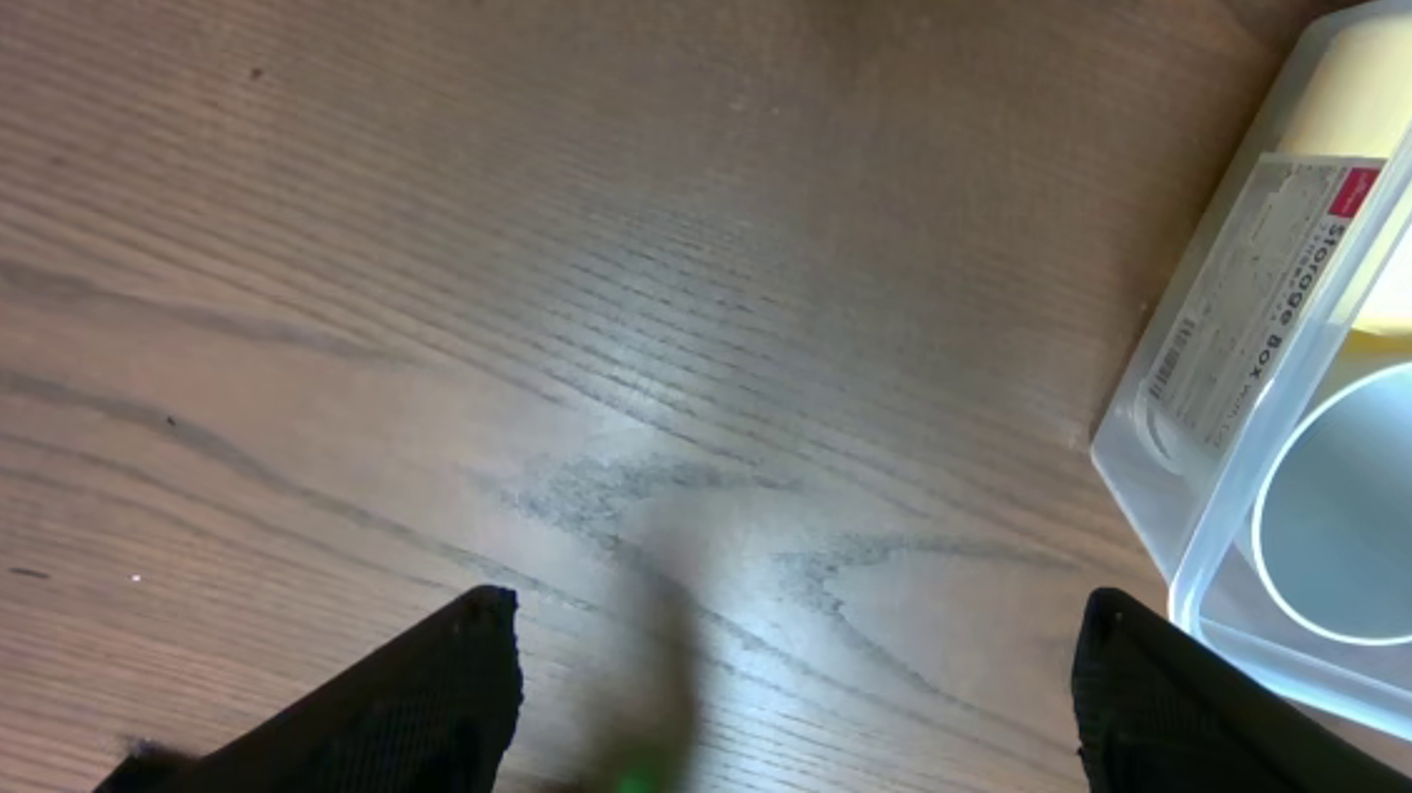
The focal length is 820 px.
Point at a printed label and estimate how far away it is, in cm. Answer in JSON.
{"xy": [1305, 193], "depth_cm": 21.0}
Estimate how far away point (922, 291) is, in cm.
27.3
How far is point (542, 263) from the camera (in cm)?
27.1
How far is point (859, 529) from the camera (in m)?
0.298
